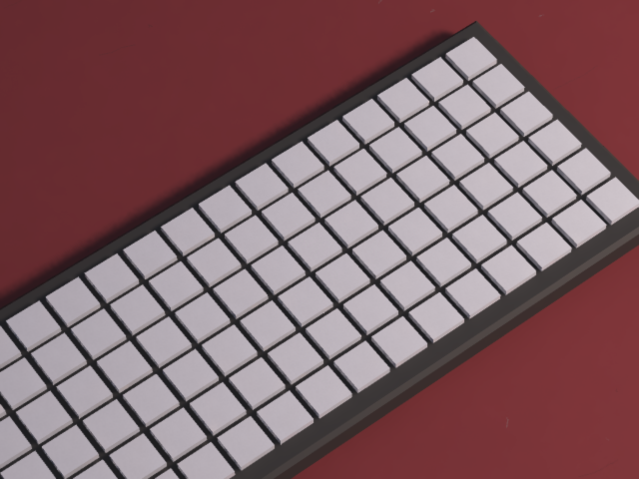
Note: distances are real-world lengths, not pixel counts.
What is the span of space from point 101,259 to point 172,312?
4.0cm

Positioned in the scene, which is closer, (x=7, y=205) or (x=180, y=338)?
(x=180, y=338)

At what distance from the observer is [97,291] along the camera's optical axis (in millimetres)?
832

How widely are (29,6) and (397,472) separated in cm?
29.0

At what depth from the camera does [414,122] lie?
0.874 m

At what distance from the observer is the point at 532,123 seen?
0.873 m

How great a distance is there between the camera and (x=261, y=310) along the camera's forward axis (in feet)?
2.700

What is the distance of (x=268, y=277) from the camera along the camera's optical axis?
83.2cm

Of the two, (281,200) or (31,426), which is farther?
(281,200)

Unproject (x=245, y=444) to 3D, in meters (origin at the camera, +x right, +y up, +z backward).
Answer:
(-0.029, -0.080, -0.790)

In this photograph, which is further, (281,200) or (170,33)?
(170,33)

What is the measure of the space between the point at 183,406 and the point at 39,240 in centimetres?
11.0

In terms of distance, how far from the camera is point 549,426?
2.665 feet

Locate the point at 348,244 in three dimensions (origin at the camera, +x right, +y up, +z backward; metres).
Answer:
(0.012, -0.002, -0.841)

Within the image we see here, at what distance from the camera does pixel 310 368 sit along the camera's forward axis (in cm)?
80.8

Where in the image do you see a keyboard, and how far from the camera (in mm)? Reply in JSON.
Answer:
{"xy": [315, 280], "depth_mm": 834}

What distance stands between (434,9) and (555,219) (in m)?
0.136

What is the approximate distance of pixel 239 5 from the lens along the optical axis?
0.932 m
